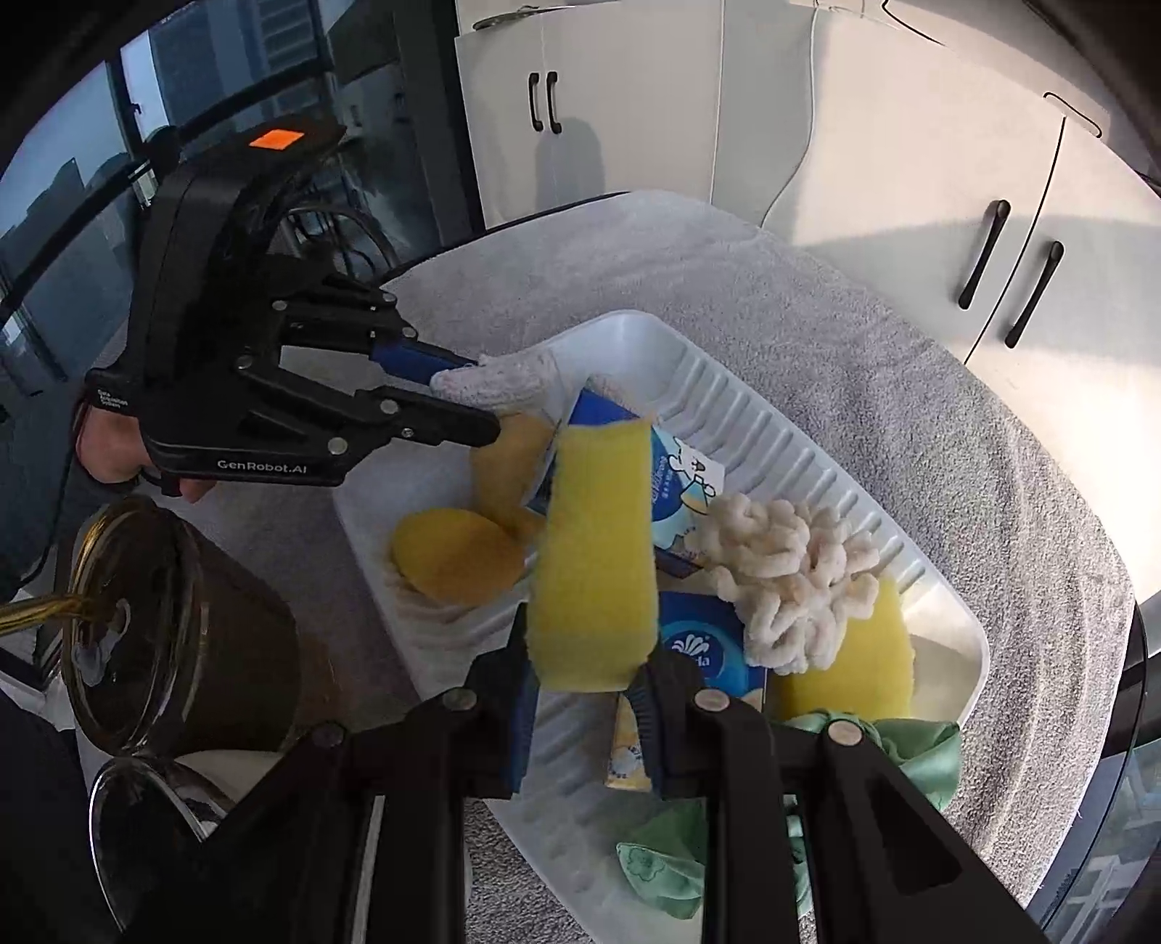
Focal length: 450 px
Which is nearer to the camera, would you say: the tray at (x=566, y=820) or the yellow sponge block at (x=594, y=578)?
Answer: The yellow sponge block
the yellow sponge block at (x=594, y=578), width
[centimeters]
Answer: 2.5 cm
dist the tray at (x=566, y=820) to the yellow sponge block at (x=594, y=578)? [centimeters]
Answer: 11.3 cm
